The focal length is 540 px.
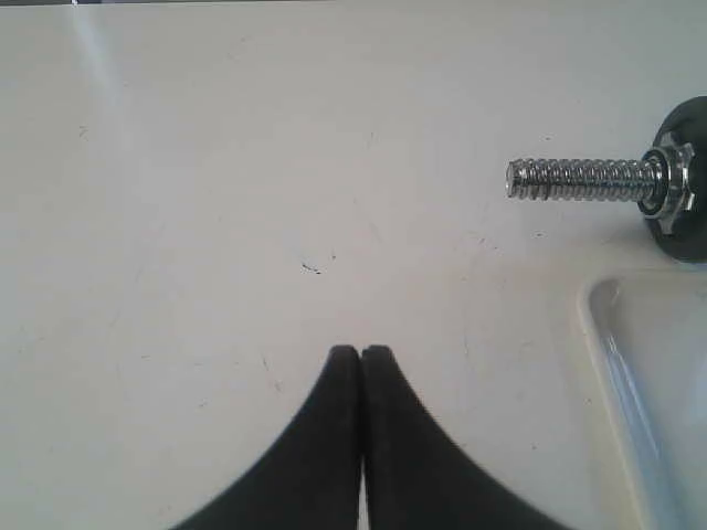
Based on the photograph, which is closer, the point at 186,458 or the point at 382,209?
the point at 186,458

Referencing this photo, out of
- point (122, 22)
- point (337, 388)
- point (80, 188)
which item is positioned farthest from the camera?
point (122, 22)

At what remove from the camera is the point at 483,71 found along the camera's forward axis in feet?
1.67

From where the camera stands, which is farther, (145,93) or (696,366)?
(145,93)

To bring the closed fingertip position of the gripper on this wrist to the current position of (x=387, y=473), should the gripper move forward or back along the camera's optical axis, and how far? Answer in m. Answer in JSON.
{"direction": "back", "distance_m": 0.048}

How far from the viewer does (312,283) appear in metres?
0.32

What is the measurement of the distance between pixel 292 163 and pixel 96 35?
33.3cm

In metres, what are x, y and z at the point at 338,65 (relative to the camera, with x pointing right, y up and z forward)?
(-0.013, 0.168, 0.525)

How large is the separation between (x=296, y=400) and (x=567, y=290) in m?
0.17

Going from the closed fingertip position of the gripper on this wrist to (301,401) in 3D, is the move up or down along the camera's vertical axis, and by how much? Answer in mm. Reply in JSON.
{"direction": "down", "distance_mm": 48}

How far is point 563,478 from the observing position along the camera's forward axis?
0.788 feet

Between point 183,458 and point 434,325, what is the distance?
14.2 cm

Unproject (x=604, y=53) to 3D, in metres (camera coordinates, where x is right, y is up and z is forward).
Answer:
(0.244, 0.181, 0.531)

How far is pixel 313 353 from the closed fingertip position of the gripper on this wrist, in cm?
17.3

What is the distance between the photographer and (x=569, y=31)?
572mm

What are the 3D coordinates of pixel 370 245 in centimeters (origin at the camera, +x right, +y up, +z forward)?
(1.2, -0.3, 34.5)

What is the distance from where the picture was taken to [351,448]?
0.262ft

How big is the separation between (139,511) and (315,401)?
0.625 ft

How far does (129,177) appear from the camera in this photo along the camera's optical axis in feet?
1.33

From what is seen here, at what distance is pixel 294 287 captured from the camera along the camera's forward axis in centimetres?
32.2

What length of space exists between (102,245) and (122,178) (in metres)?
0.07

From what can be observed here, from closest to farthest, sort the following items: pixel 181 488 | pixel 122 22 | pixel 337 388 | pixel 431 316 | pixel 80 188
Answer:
pixel 337 388, pixel 181 488, pixel 431 316, pixel 80 188, pixel 122 22

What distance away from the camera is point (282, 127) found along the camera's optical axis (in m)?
0.45

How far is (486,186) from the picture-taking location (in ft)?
1.27

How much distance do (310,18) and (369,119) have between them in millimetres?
226

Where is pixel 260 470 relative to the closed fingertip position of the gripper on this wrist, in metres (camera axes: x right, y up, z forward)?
(-0.014, 0.001, -0.047)

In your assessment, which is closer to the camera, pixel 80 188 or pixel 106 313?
pixel 106 313
